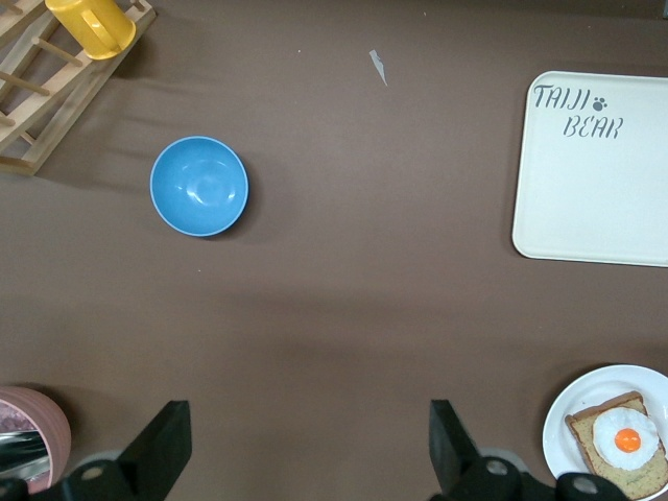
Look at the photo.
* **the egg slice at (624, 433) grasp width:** 4 inches
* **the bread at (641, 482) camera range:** 23 inches
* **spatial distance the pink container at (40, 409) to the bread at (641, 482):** 35 inches
